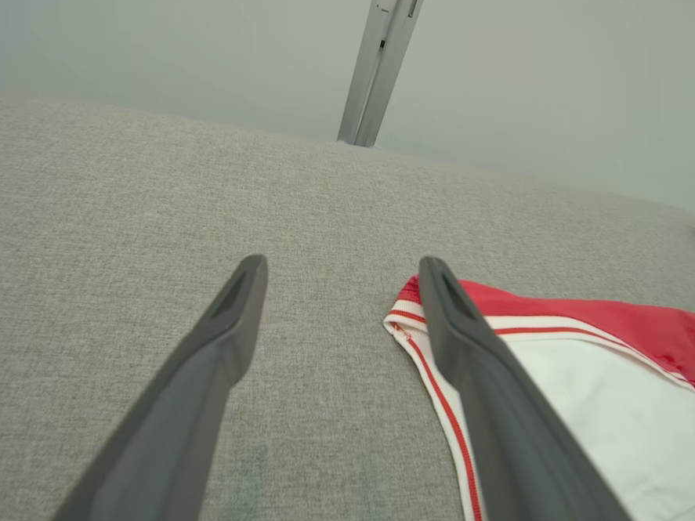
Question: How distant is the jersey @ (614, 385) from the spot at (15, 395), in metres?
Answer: 0.288 metres.

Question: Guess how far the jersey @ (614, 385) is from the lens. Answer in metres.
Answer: 0.210 metres.

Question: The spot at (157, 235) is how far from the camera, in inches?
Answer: 8.9 inches.

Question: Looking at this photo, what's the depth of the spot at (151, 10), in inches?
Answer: 21.0 inches.

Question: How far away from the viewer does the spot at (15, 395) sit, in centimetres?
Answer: 14.7 centimetres.

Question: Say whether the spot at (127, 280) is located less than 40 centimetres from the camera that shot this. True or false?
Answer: True.

